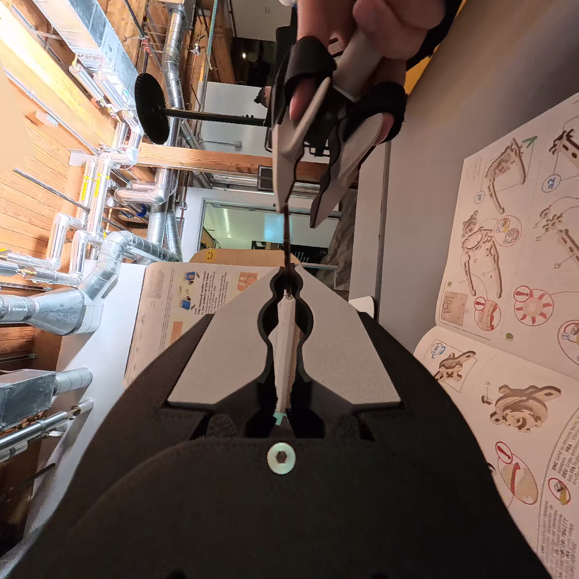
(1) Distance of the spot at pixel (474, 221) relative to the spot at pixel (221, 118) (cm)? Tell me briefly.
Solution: About 201.3 centimetres, straight-line.
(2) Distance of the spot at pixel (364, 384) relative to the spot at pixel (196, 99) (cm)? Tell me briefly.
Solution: About 585.3 centimetres, straight-line.
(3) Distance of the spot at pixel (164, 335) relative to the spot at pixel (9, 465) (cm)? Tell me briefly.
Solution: About 365.5 centimetres, straight-line.
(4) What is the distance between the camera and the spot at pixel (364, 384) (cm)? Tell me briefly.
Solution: Depth: 6.9 centimetres.
